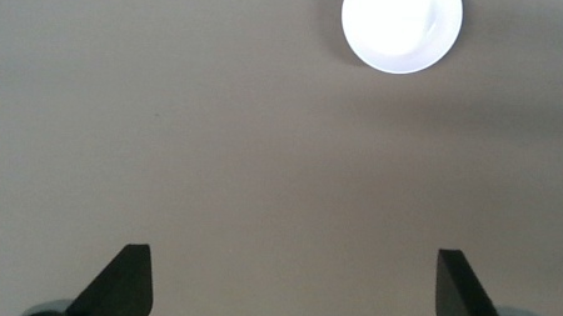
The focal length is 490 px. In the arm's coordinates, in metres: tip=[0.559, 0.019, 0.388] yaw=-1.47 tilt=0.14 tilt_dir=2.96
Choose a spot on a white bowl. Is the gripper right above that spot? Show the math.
White bowl: pixel (403, 6)
Spot straight below the gripper: (329, 72)
Gap right in the picture: about 0.081 m
Gap up in the picture: about 0.071 m
Picture right, in the arm's axes = (cos(yaw), sin(yaw)) = (cos(-1.47), sin(-1.47)) = (0.101, -0.995)
Picture up, in the arm's axes = (-sin(yaw), cos(yaw)) = (0.995, 0.101)
Move = gap right * picture right + gap up * picture up = 0.081 * (0.101, -0.995) + 0.071 * (0.995, 0.101) = (0.079, -0.073) m
New position = tip + move = (0.559, 0.019) + (0.079, -0.073) = (0.638, -0.054) m
Length of the move = sqrt(0.079^2 + (-0.073)^2) = 0.108 m
Lined up (within 0.02 m)? 0.108 >= 0.02, so no
